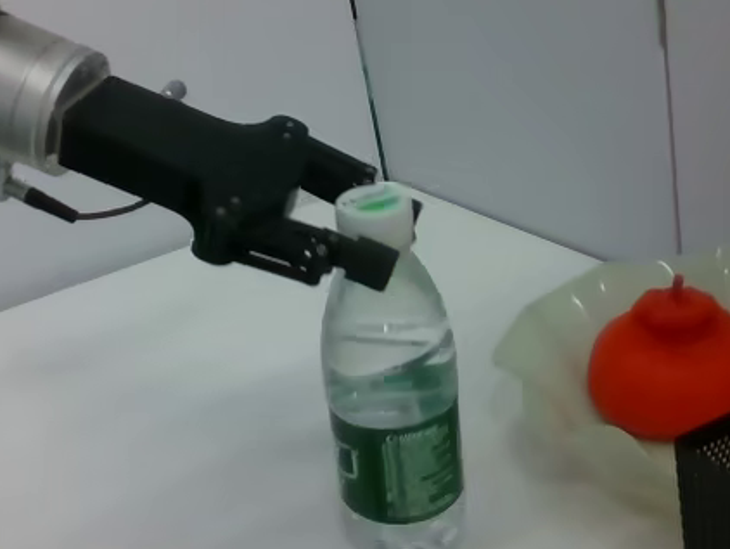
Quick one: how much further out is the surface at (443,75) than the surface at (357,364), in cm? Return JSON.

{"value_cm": 40.4}

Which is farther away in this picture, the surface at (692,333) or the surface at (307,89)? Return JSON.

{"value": "surface at (307,89)"}

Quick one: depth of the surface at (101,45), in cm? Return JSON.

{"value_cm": 87.9}

